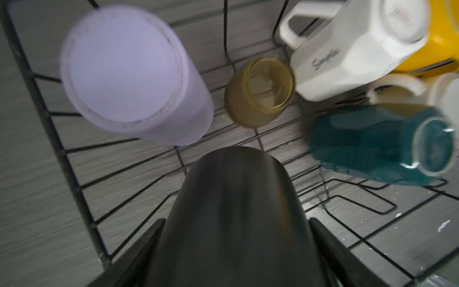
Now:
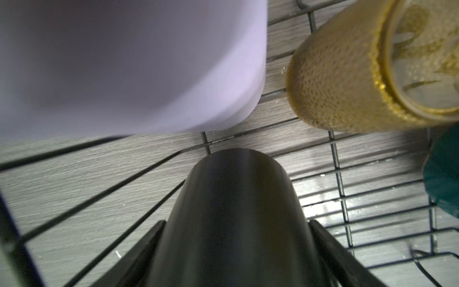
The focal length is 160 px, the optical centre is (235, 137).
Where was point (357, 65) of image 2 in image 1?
[241, 94]
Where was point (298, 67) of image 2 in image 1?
[226, 95]
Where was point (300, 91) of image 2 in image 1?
[229, 107]
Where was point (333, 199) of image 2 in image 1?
hidden
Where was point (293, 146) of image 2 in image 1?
[236, 142]
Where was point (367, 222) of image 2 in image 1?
hidden
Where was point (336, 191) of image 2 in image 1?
hidden
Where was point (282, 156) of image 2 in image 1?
hidden
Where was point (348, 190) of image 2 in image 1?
hidden
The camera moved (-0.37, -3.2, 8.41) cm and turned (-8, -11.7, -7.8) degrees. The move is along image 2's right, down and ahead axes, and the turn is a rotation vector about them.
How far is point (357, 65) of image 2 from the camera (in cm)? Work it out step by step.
In image 1: (241, 94)
Lens distortion: small, but non-square pixels can throw off triangulation
Depth by eye ≈ 6.3 cm
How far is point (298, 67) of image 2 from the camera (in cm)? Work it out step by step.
In image 1: (226, 95)
Lens distortion: small, but non-square pixels can throw off triangulation
Depth by eye ≈ 10.6 cm
